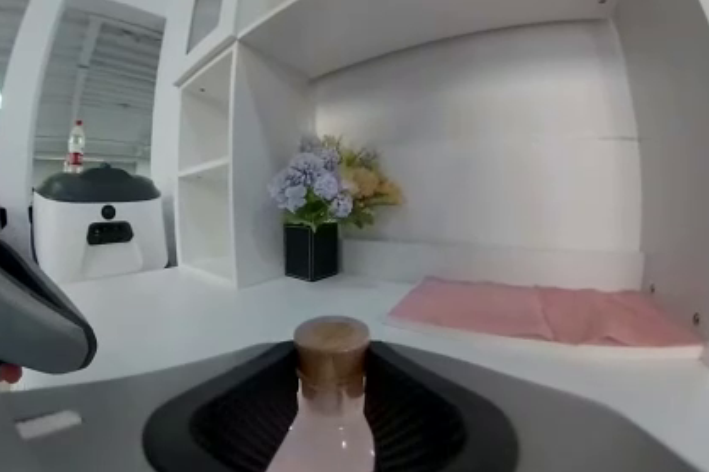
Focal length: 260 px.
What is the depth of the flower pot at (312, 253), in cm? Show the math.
True size ~ 11.5 cm
Edges: (285, 252), (338, 252)
Size in pixels = 338 - 285 = 53 px
Distance from the camera = focal length * true size / size in pixels = 260 * 11.5 / 53 = 56.4 cm
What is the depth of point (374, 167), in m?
0.555
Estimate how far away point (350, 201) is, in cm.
43.6
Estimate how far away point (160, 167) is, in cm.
134.4
